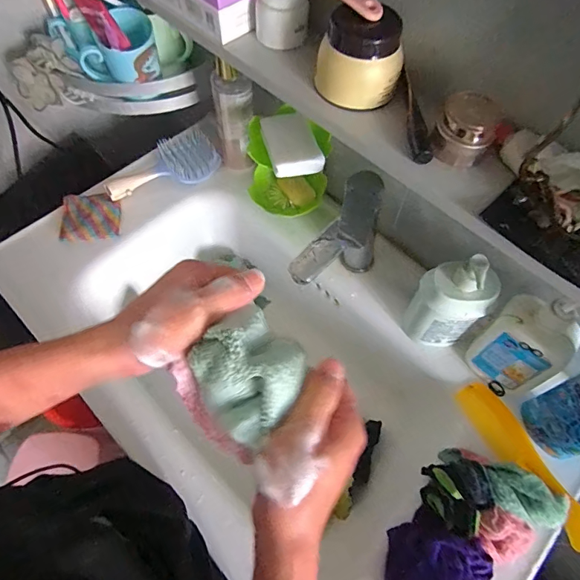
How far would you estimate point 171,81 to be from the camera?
25.75 inches

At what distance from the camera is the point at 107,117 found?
31.22 inches

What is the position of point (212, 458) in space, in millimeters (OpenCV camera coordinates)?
(-93, 202, 510)

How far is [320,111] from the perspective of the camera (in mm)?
424

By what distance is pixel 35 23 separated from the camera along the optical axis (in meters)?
0.631

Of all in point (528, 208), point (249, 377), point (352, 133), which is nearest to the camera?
point (249, 377)

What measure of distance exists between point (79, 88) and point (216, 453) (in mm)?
578

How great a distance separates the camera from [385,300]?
0.613 m

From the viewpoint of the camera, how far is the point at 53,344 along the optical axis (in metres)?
0.305

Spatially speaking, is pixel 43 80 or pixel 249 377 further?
pixel 43 80

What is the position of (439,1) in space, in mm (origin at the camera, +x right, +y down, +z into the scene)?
(128, -247, 364)

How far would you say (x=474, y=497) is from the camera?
42.7 centimetres

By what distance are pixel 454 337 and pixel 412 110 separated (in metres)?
0.297

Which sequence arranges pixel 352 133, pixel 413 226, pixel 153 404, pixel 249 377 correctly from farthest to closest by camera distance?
pixel 413 226 > pixel 153 404 > pixel 352 133 > pixel 249 377

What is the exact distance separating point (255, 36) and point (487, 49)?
0.808 feet

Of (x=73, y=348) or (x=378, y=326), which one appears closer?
(x=73, y=348)

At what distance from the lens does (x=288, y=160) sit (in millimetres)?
507

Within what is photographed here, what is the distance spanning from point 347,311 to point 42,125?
0.619 metres

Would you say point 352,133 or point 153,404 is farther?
point 153,404

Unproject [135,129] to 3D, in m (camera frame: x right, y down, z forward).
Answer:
(-0.300, -0.311, 0.826)

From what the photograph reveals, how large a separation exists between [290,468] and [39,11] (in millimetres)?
729

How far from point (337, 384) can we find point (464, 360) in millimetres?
321

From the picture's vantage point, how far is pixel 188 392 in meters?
0.323
